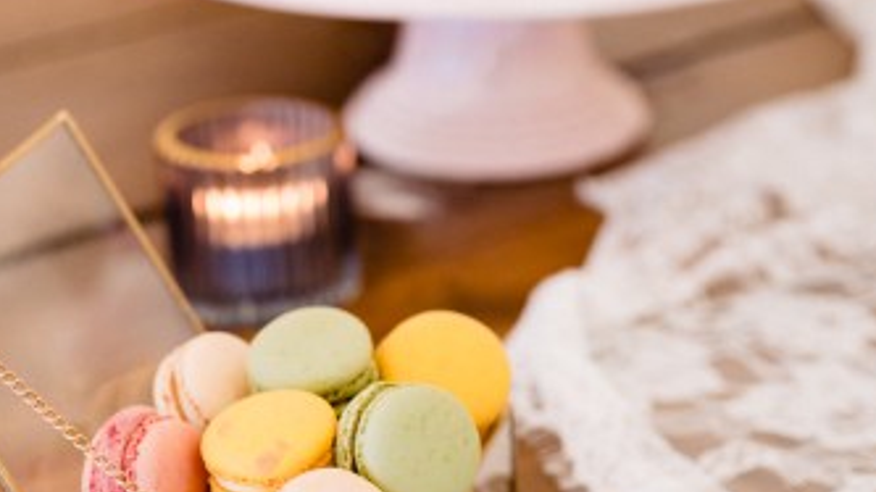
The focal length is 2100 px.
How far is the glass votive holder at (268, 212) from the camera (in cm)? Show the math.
Edges: (255, 97), (255, 327)
Real span ≈ 13.5 cm
Span in pixels = 327 - 97 = 230 px
Depth = focal length * real span / span in pixels = 2100 * 13.5 / 230 = 123.3 cm
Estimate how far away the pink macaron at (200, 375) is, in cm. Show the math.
Edges: (202, 332), (202, 432)
Real span ≈ 4.3 cm
Span in pixels = 432 - 332 = 100 px
Depth = focal length * real span / span in pixels = 2100 * 4.3 / 100 = 90.3 cm
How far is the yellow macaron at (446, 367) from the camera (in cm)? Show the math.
Edges: (385, 336), (508, 409)
Real span ≈ 6.4 cm
Span in pixels = sqrt((508 - 385)^2 + (409 - 336)^2) = 143 px
Depth = focal length * real span / span in pixels = 2100 * 6.4 / 143 = 94.0 cm
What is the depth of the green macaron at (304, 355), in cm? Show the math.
Edges: (247, 355), (374, 355)
Real span ≈ 5.4 cm
Span in pixels = 374 - 247 = 127 px
Depth = focal length * real span / span in pixels = 2100 * 5.4 / 127 = 89.3 cm
